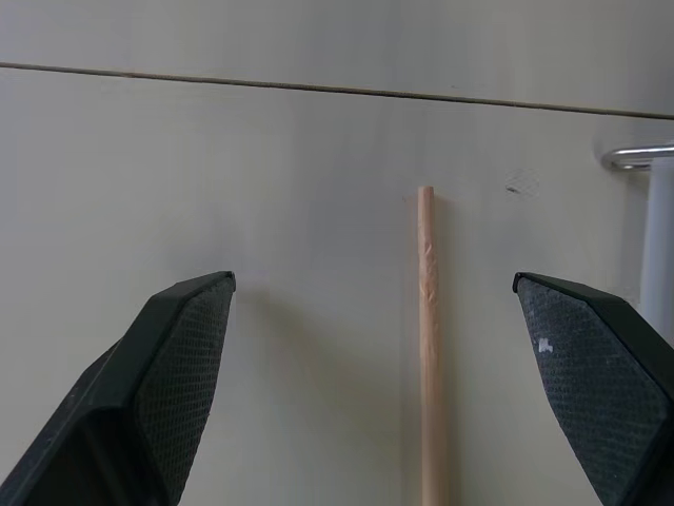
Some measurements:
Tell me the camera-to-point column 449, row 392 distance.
4.6 inches.
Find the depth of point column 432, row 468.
4.4 inches.
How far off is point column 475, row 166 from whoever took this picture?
5.0 inches.
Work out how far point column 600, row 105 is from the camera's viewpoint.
5.5 inches.
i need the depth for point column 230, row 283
4.1 inches.
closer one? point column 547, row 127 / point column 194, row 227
Point column 194, row 227.
